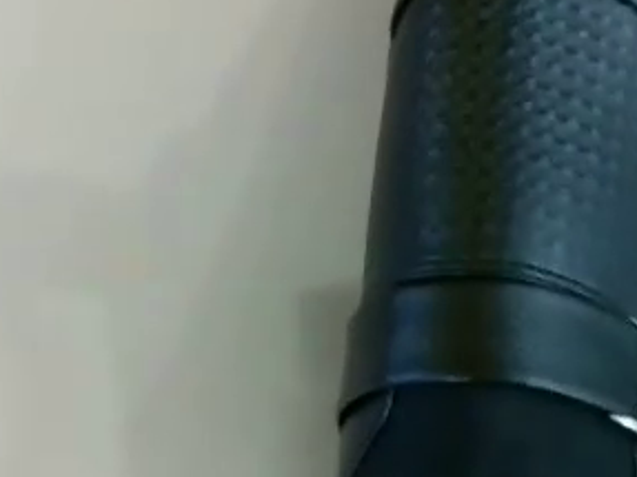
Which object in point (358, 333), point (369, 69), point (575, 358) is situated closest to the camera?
point (575, 358)

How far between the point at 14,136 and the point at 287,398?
12.2cm

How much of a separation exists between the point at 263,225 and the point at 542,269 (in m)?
0.105

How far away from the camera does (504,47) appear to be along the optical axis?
0.176 metres

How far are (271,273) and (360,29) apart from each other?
7.8 centimetres

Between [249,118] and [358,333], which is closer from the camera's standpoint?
[358,333]

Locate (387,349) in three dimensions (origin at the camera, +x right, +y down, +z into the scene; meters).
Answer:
(0.014, 0.023, 0.167)

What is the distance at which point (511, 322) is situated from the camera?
0.513 ft

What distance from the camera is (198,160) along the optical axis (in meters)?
0.242

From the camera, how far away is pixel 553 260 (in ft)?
0.530

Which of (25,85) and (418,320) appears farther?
(25,85)

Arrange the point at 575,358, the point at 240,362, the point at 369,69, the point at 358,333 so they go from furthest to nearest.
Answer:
the point at 240,362 > the point at 369,69 > the point at 358,333 > the point at 575,358

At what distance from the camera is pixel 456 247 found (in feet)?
0.547

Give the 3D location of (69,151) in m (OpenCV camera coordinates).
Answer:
(-0.078, -0.028, 0.246)

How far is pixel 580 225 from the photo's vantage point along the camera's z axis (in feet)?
0.541

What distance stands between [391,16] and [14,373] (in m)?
0.171

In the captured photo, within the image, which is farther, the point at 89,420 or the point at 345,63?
the point at 89,420

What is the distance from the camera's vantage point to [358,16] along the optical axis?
0.228 m

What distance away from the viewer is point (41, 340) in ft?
0.857

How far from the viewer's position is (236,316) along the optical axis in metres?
0.252

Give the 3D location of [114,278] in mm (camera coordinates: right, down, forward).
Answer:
(-65, 12, 253)

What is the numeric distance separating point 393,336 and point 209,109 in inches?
4.09

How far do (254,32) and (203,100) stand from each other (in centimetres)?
2.5
